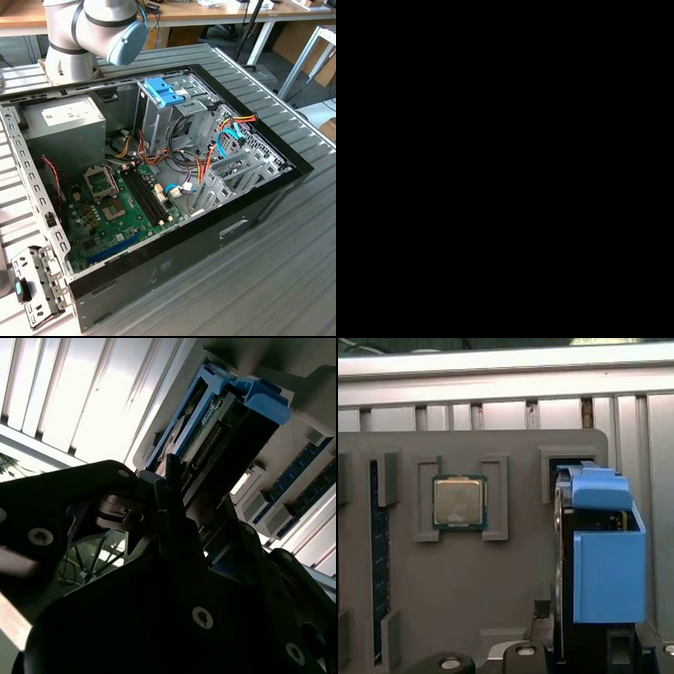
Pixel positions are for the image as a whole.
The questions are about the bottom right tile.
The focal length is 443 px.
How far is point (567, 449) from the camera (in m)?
0.303
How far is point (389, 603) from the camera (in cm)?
30.8
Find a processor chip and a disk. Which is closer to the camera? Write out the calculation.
Processor chip: at (459, 503), depth ≈ 29.8 cm
Disk: at (603, 554), depth ≈ 11.0 cm
Depths: 11.0 < 29.8
Answer: disk
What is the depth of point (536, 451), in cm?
31.2
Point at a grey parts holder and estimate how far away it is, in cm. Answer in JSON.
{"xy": [515, 587], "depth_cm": 31.2}
